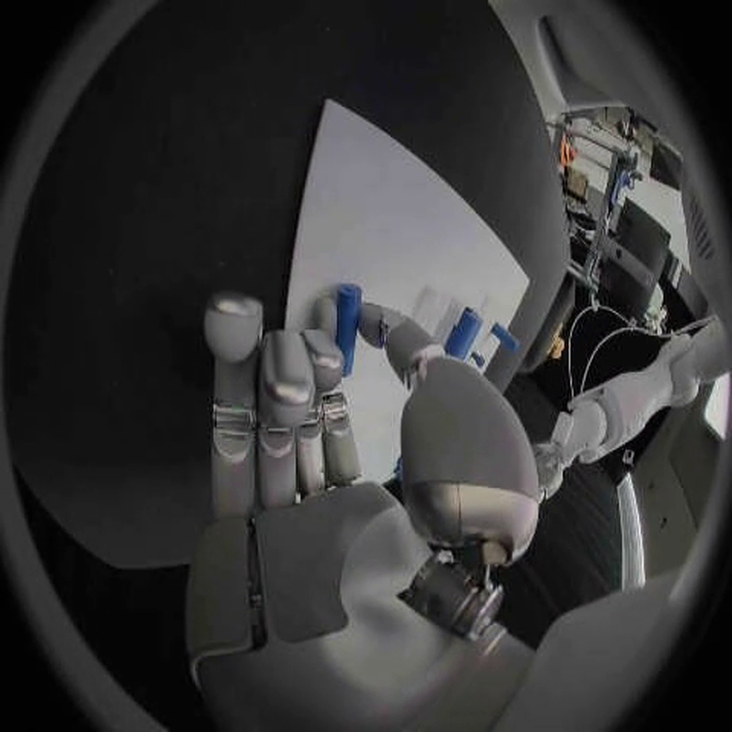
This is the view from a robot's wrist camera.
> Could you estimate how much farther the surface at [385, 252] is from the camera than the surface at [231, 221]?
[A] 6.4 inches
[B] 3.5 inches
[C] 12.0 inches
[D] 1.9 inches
[D] 1.9 inches
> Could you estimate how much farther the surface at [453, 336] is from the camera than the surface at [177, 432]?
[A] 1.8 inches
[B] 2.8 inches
[B] 2.8 inches
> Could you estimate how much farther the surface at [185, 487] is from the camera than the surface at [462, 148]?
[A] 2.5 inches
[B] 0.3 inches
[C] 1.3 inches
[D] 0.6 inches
[C] 1.3 inches
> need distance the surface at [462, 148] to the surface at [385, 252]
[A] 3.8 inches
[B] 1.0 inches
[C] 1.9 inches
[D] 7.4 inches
[A] 3.8 inches
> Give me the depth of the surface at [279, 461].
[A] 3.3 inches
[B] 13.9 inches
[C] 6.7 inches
[A] 3.3 inches
